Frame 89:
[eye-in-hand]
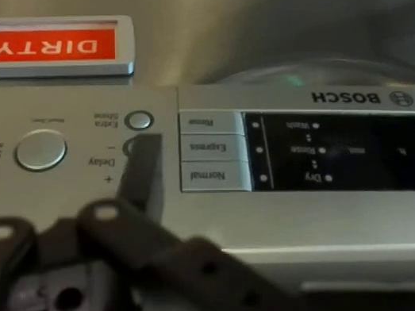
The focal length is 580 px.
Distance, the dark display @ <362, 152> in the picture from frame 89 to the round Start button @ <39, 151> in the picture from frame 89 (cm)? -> Roughly 13.9 cm in a straight line.
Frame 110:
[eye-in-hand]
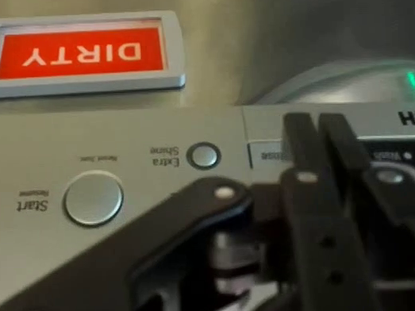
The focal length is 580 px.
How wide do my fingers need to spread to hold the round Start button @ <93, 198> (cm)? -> Probably around 2.1 cm.
